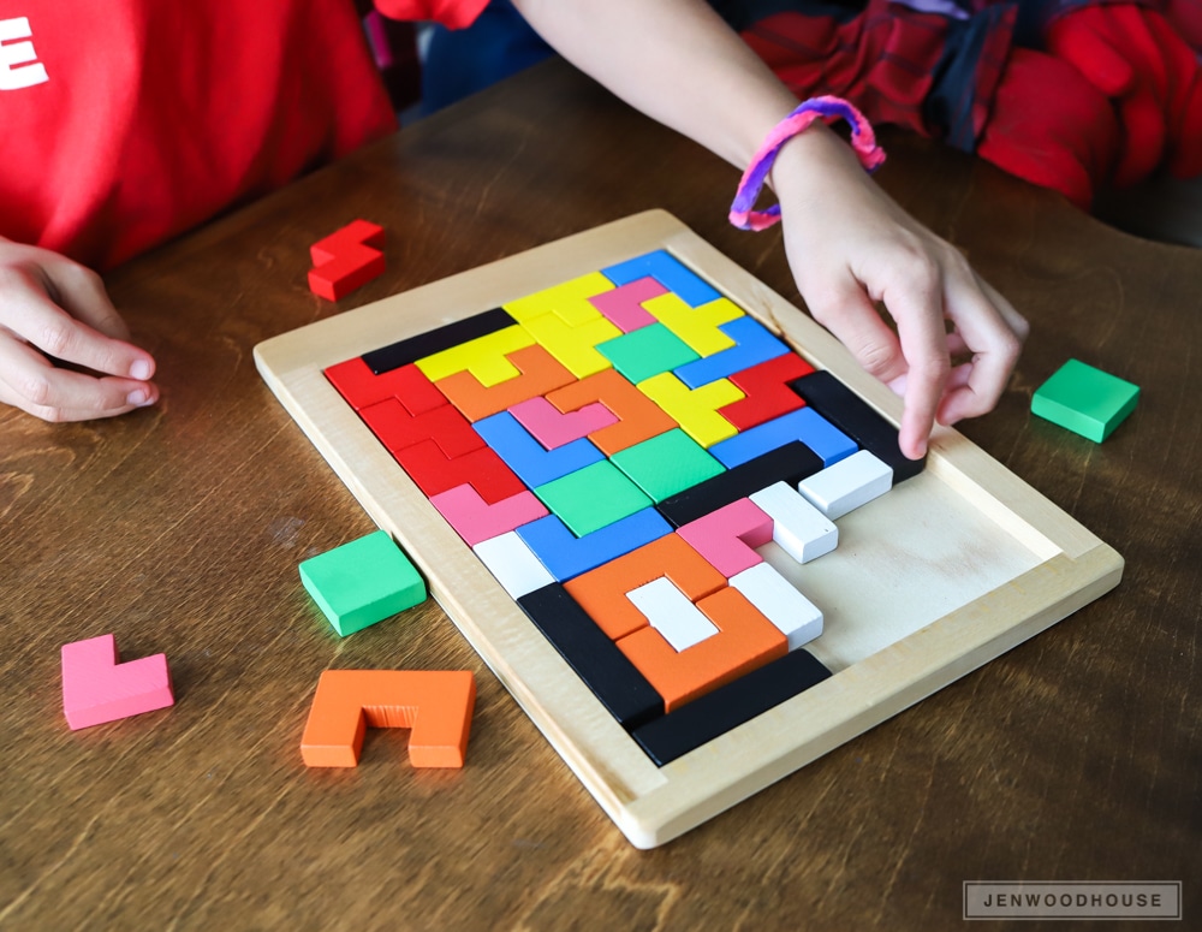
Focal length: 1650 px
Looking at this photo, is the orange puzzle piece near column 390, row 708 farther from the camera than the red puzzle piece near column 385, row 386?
Nope

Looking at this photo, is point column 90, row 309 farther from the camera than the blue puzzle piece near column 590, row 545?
Yep

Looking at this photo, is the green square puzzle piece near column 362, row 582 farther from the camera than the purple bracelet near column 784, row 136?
Nope

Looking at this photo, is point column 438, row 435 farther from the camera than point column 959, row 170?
Nope

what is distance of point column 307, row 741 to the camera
Roughly 51.5 cm

